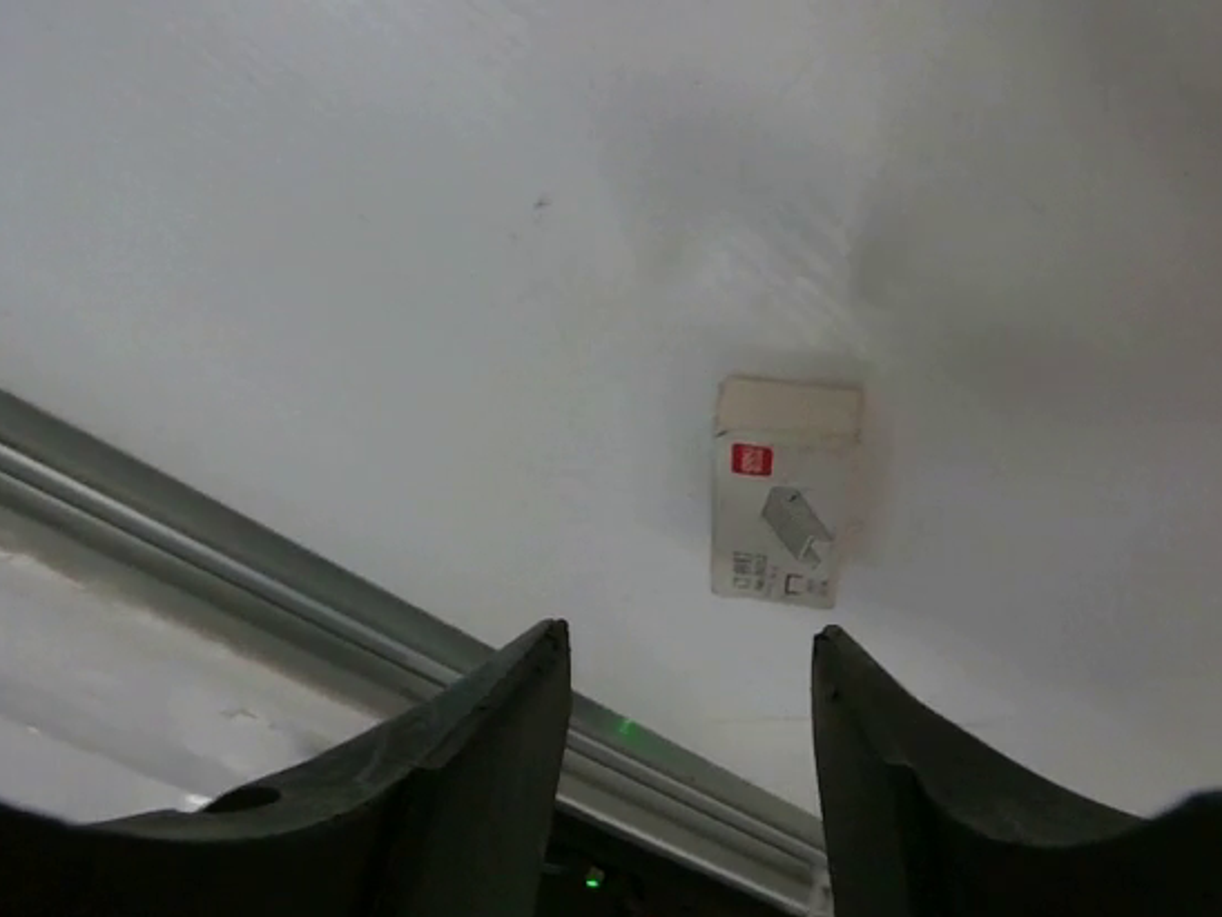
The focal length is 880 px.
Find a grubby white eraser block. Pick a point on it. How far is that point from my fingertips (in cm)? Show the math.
Where the fingertips would meet: pixel (687, 641), depth ≈ 14.9 cm
Grubby white eraser block: pixel (788, 436), depth ≈ 17.4 cm
Forward = object depth - fingertip depth = 17.4 - 14.9 = 2.5 cm
Right of the fingertips ≈ 1.9 cm
Down from the fingertips ≈ -3.7 cm
Distance = √(forward² + right² + down²) = √(2.5² + 1.9² + (-3.7)²) = 4.9 cm
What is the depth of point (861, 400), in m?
0.179
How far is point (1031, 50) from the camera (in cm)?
13.1
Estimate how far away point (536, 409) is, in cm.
19.5
